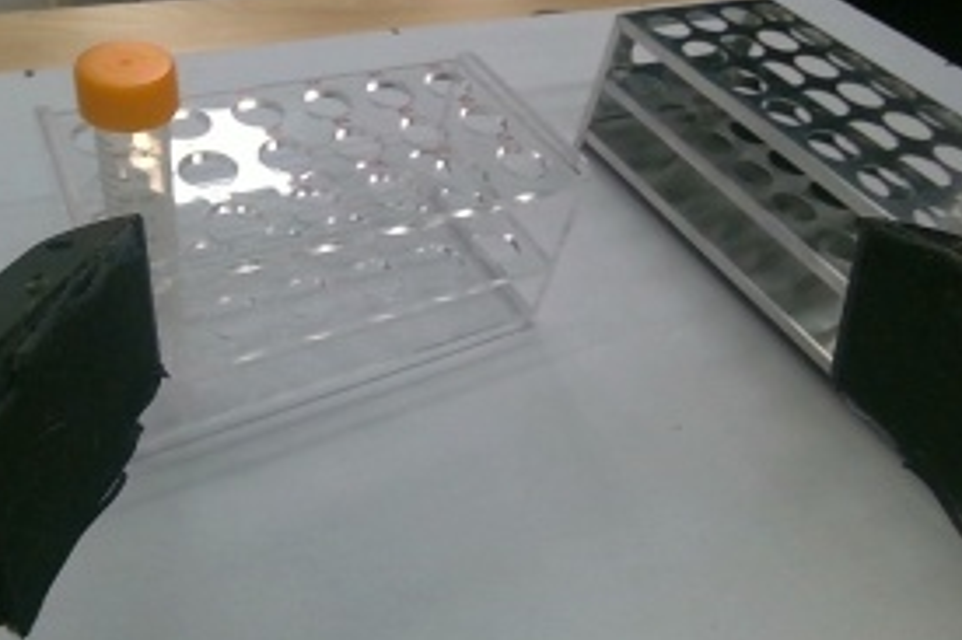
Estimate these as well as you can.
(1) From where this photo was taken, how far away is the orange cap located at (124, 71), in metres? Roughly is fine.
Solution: about 0.16 metres
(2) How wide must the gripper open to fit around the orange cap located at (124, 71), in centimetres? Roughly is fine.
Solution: about 2 centimetres
